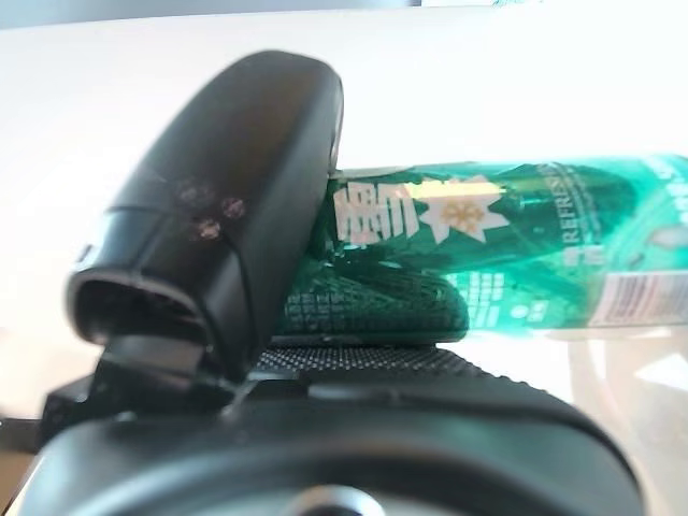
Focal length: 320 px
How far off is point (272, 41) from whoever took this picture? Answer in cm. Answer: 25.5
